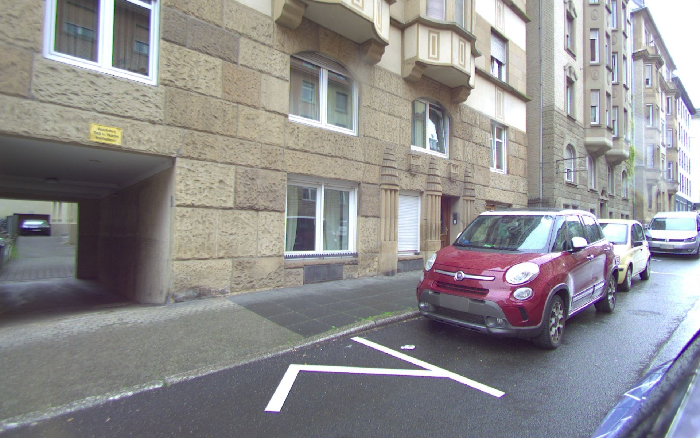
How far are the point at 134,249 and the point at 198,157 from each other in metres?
3.40

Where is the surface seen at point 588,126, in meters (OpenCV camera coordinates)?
(13.07, -4.56, 19.41)

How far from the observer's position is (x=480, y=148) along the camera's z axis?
12096mm

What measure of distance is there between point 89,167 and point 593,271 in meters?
9.16

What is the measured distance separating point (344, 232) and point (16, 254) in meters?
18.8

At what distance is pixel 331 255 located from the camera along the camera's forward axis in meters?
7.99

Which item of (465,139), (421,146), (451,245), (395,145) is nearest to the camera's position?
(451,245)

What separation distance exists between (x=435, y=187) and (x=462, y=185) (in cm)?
165

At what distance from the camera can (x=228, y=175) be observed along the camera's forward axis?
6.41 meters

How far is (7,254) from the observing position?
15.4 meters

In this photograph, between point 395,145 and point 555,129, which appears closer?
point 395,145

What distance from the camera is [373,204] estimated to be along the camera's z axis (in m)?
8.72

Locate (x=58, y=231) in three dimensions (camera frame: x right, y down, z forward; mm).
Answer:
(-24939, 1379, 31435)

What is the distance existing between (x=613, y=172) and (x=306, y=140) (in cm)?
2410

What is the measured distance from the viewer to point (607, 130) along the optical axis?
19318 mm

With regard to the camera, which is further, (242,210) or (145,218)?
(145,218)

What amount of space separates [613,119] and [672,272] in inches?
520

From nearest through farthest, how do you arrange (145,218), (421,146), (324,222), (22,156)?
(22,156), (145,218), (324,222), (421,146)

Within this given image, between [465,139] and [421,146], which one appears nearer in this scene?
[421,146]

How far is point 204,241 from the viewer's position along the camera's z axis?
6127mm

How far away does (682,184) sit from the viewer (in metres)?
37.6

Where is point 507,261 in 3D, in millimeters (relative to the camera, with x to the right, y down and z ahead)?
(1912, 535, 4275)

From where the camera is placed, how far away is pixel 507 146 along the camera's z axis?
1366 cm
